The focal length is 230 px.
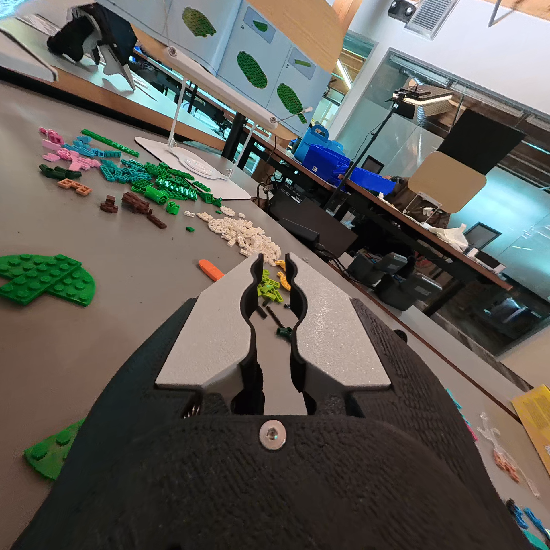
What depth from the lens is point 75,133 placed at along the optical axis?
0.357 m

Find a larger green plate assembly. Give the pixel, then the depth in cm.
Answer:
(44, 280), 15.3 cm

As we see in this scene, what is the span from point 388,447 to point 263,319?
20.3cm

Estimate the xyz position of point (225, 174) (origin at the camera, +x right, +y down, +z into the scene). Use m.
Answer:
(-0.130, -0.265, 0.611)

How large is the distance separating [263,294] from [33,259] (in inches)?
7.72

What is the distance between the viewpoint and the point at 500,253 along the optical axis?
116.64 inches

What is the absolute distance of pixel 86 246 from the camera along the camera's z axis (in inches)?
7.94

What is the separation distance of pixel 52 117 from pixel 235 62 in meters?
0.311

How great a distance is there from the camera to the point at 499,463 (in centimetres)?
25.7

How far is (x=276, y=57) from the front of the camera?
0.428 meters

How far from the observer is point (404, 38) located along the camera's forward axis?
298.1 centimetres

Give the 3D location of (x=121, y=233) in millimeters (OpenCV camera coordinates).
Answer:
(-158, -43, 238)

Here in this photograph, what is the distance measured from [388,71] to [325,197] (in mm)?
2921

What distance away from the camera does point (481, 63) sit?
8.823ft

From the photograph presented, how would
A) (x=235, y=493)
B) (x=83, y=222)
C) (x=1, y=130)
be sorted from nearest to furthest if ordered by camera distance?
(x=235, y=493)
(x=83, y=222)
(x=1, y=130)

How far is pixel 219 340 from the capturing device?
77mm

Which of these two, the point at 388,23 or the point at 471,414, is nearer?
the point at 471,414

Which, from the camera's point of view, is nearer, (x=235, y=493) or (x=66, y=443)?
(x=235, y=493)
